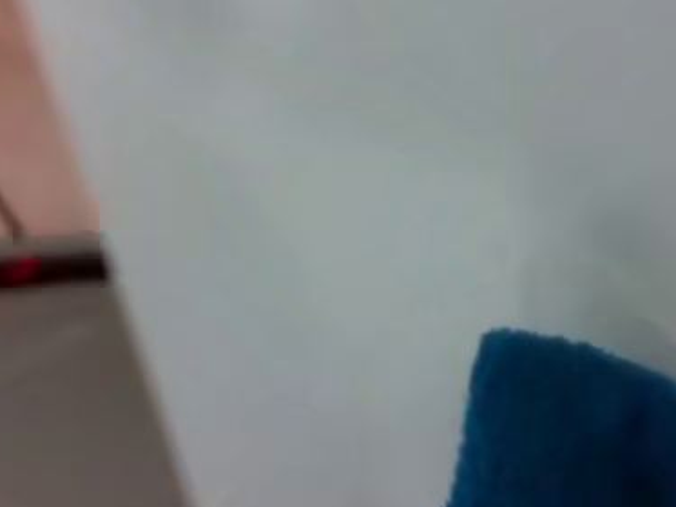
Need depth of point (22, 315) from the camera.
57.2 cm

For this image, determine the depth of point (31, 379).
57.0 cm

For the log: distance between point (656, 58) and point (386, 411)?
8.9 cm

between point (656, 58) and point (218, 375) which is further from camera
point (218, 375)

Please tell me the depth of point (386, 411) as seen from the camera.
22.4 cm

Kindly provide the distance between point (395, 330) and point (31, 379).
39.0 cm

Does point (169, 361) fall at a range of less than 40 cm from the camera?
yep

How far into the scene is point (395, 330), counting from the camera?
22.0 cm

